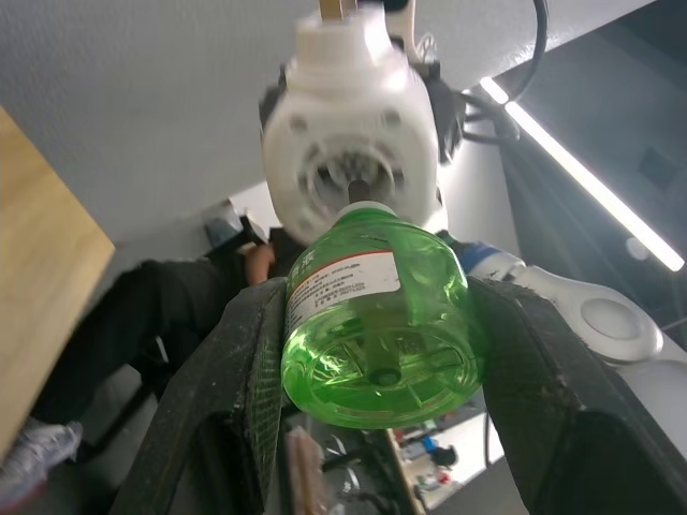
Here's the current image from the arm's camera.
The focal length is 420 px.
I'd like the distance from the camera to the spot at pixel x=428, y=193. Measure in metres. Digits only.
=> 0.134
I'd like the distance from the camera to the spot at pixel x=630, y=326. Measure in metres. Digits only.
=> 0.278
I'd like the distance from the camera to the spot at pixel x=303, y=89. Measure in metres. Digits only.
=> 0.118
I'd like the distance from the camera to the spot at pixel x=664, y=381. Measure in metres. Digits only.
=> 0.257
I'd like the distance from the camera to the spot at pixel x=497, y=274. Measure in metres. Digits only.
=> 0.325
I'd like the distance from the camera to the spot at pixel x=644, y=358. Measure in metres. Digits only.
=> 0.265
